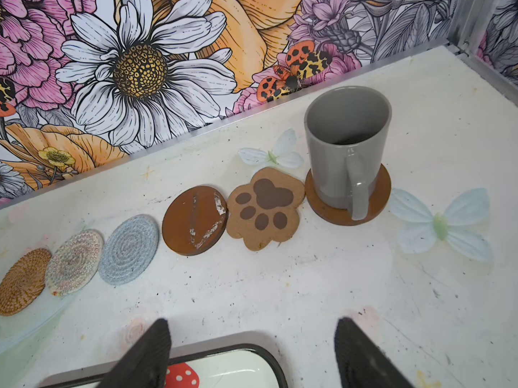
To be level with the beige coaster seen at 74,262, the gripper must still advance 10.2 inches.
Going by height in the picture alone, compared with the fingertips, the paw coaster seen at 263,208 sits higher.
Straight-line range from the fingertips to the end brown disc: 9.8 inches.
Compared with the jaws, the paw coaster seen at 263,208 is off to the right.
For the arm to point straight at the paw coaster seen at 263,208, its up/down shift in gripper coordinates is 3.6 inches down.
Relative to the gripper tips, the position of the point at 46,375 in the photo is lower.
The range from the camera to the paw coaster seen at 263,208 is 13.9 inches.
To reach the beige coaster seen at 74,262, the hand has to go left.
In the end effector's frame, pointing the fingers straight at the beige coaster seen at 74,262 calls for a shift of 11.7 inches left and 7.6 inches down.
